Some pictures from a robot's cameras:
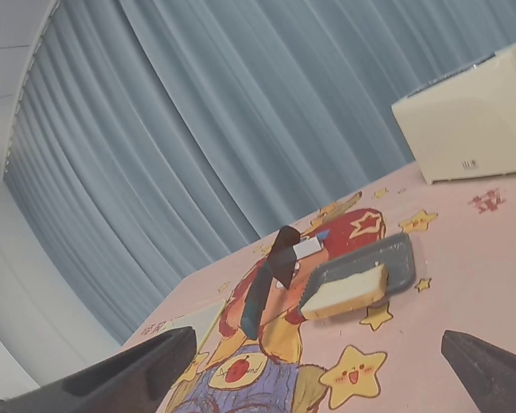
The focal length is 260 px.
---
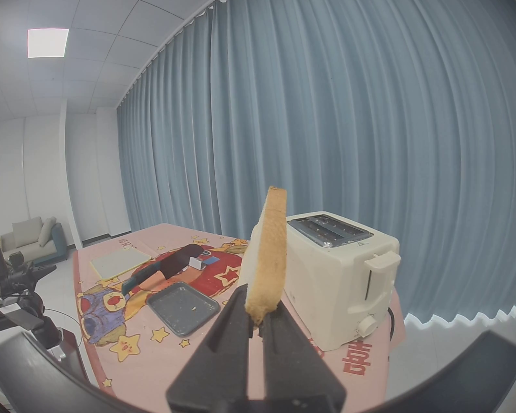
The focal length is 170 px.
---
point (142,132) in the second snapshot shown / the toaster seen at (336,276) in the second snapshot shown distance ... 283.6 centimetres
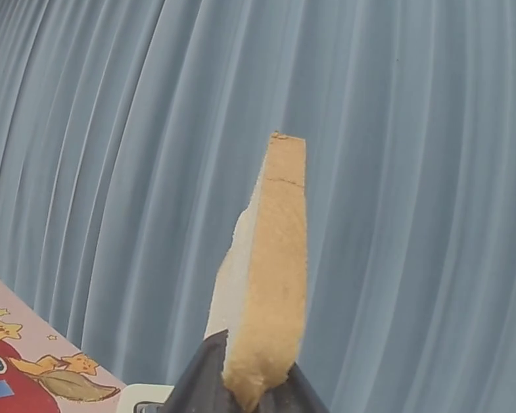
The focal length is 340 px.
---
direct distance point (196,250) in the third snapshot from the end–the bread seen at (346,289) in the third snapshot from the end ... 154.6 centimetres
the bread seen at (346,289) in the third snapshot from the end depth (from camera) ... 26.5 centimetres
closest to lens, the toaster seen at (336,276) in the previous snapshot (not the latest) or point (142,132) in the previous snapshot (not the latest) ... the toaster seen at (336,276) in the previous snapshot (not the latest)
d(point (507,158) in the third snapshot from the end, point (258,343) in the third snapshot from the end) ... 41.7 centimetres
